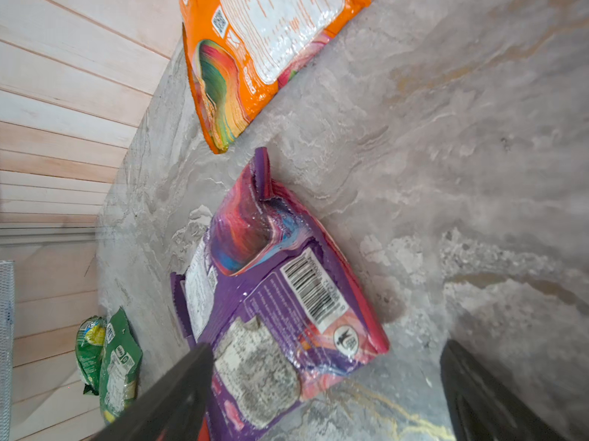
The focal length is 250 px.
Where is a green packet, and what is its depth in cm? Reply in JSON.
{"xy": [90, 334], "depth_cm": 51.4}
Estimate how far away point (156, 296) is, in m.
0.323
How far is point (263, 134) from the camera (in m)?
0.179
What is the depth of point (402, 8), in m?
0.111
